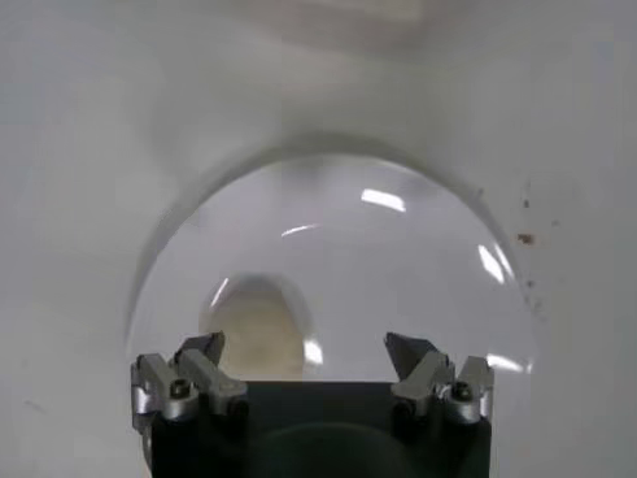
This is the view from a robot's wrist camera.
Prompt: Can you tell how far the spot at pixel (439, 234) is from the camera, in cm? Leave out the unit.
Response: 35.0

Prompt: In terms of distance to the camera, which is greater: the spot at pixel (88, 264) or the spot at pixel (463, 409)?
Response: spot at pixel (88, 264)

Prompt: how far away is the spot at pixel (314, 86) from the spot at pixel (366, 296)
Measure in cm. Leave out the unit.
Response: 17.6

